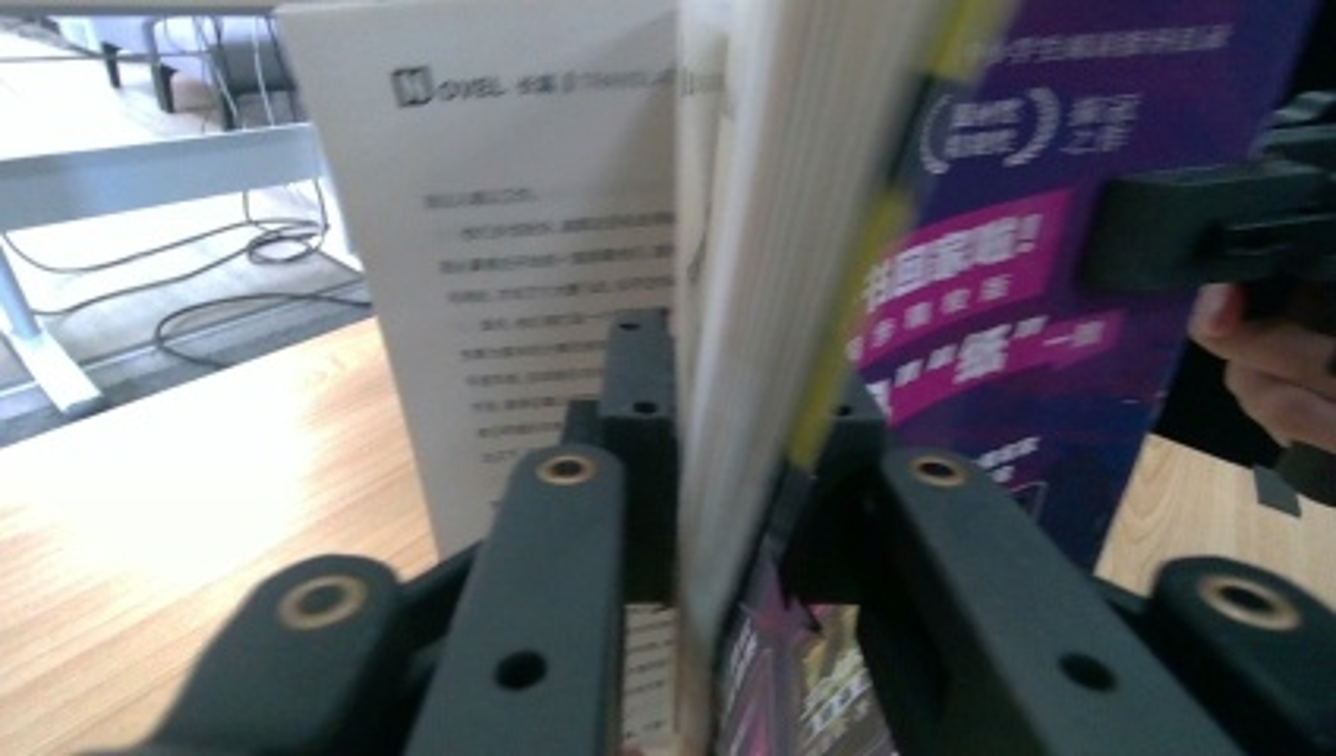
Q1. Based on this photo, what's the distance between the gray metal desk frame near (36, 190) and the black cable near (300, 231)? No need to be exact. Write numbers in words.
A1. six hundred ninety-eight millimetres

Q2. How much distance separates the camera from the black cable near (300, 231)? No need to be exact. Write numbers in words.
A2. two thousand fifty-four millimetres

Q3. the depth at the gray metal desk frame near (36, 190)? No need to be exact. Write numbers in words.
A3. one thousand three hundred eighty-two millimetres

